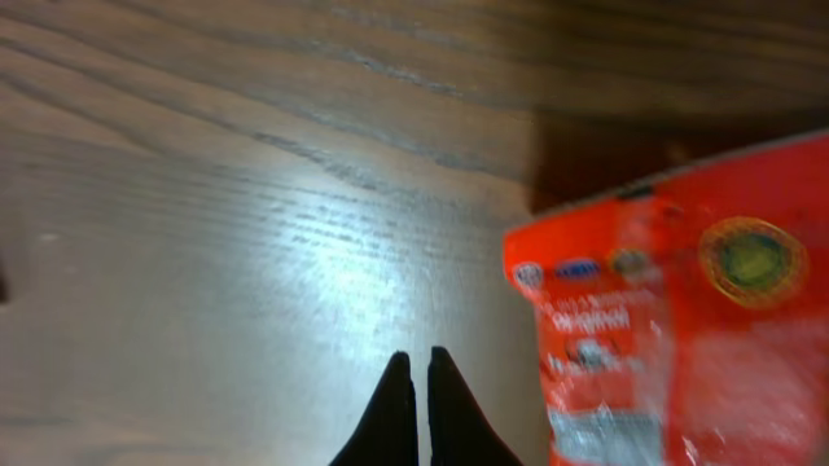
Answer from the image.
Query: Quick sanity check: is the packet closer than 2 inches to the end effector tips? Write 1 for yes and 0 for no.
Result: 0
